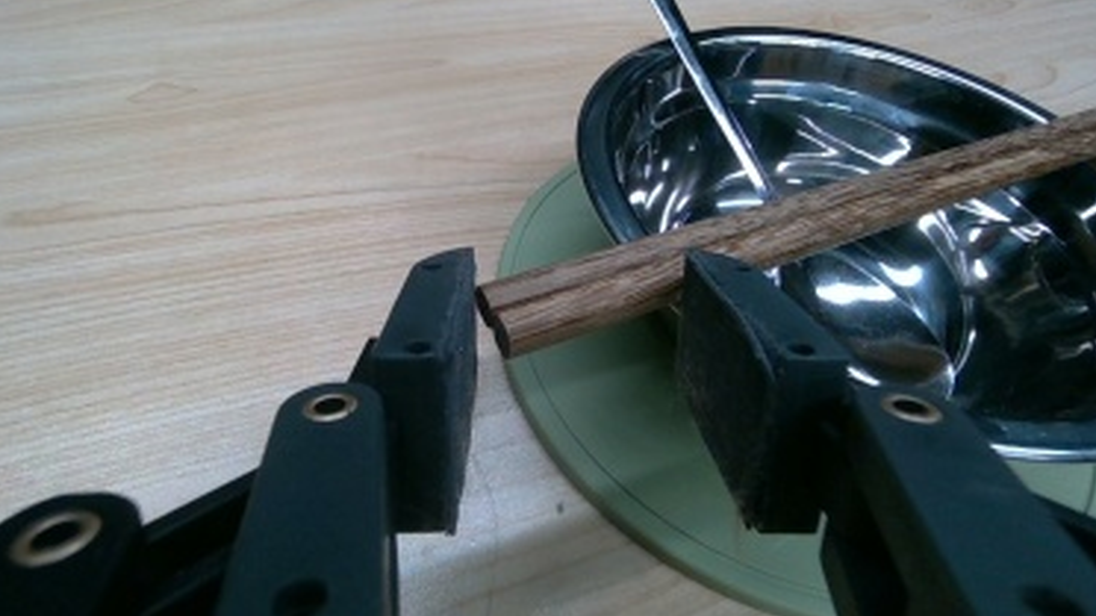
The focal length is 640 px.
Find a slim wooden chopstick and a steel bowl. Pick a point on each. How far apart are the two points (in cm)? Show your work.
Slim wooden chopstick: pixel (549, 305), depth ~ 9.3 cm
Steel bowl: pixel (976, 305), depth ~ 15.8 cm
Gap in the image plane ~ 11.0 cm
Depth gap = 15.8 - 9.3 = 6.5 cm
Straight-line distance = sqrt(gap in the image plane**2 + depth gap**2) = sqrt(11.0**2 + 6.5**2) = 12.8 cm
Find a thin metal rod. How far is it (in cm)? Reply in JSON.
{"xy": [664, 4], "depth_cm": 17.0}
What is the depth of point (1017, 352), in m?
0.144
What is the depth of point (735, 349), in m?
0.080
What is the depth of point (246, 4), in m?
0.265
